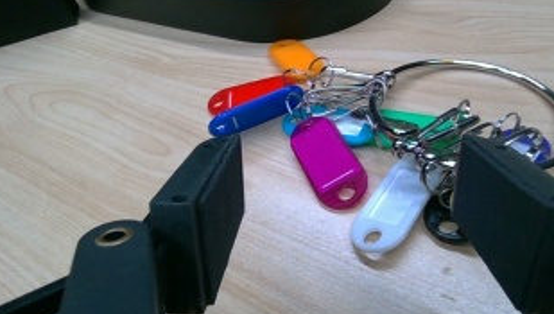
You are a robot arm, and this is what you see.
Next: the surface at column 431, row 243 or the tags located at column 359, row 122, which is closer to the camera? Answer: The surface at column 431, row 243 is the nearer one.
